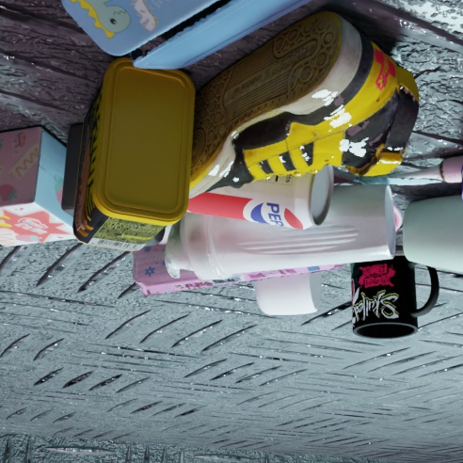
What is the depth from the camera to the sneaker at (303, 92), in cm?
70.1
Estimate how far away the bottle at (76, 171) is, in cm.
83.8
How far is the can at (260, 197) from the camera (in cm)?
78.0
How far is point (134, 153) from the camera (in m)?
0.669
